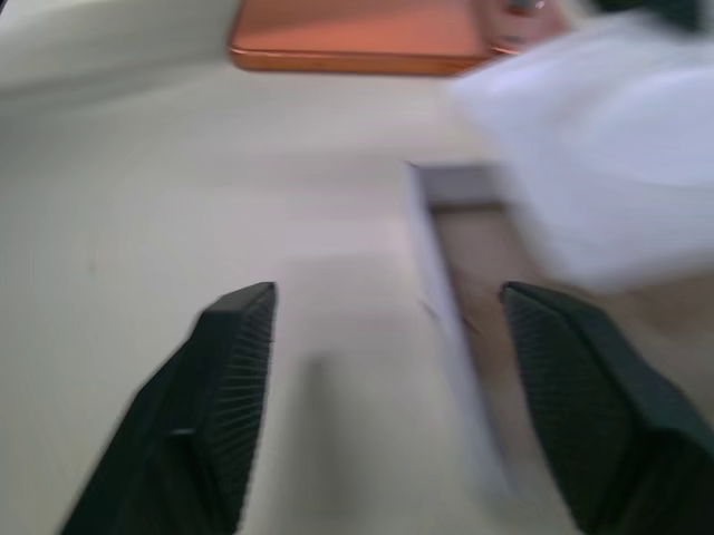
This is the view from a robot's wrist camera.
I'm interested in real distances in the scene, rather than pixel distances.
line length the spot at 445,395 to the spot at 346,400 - 0.025 m
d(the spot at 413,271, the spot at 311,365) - 0.041 m
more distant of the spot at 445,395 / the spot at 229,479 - the spot at 445,395
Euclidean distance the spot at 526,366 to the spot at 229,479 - 0.060 m
